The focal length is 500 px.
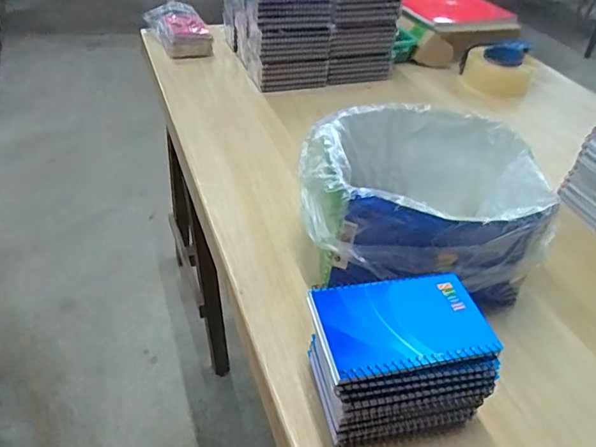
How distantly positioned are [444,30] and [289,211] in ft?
2.295

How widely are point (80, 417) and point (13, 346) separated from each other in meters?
0.363

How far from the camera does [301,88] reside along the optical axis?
100.3 cm

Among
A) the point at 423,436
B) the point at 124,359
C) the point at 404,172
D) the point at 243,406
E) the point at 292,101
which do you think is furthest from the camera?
the point at 124,359

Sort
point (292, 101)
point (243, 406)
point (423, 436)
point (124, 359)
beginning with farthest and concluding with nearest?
point (124, 359)
point (243, 406)
point (292, 101)
point (423, 436)

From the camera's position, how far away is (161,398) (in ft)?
4.787

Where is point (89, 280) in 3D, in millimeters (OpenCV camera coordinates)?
(-787, 216, 1887)

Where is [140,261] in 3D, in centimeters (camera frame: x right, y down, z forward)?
(-60.2, 14.6, 191.5)

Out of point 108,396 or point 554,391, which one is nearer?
point 554,391

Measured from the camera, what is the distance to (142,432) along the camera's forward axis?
1379mm

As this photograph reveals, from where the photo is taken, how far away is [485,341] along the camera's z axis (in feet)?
1.247

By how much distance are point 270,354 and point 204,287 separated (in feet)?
3.132

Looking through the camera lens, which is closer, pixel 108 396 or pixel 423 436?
pixel 423 436

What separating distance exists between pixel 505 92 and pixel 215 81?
0.608 metres

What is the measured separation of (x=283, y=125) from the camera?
87.8 cm

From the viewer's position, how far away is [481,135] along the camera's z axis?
0.607m

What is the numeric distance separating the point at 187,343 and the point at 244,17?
1022 millimetres

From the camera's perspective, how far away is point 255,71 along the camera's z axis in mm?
1000

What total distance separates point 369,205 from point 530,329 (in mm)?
226

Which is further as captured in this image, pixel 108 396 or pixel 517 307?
pixel 108 396

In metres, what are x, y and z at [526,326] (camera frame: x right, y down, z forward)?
(0.240, 0.108, 0.524)

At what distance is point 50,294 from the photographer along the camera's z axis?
1.754m

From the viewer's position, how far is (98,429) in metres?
1.383
